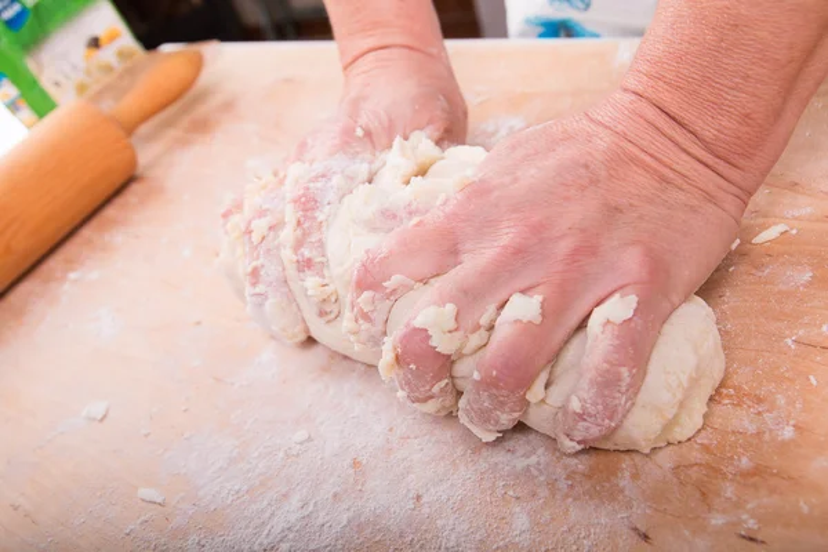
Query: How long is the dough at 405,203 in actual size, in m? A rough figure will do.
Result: 0.25 m
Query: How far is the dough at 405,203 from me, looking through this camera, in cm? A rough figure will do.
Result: 42 cm
